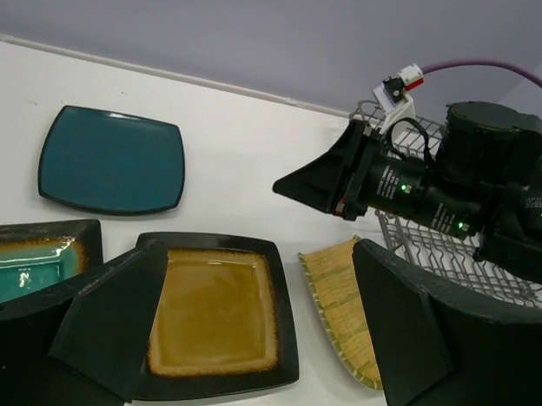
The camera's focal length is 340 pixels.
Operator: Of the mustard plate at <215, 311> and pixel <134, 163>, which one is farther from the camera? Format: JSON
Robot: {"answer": "pixel <134, 163>"}
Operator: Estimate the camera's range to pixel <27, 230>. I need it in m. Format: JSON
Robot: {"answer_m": 0.374}
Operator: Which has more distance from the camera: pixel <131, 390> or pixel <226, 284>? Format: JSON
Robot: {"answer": "pixel <226, 284>"}
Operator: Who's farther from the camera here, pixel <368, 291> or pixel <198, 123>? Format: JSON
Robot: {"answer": "pixel <198, 123>"}
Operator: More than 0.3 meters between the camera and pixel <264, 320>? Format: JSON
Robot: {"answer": true}
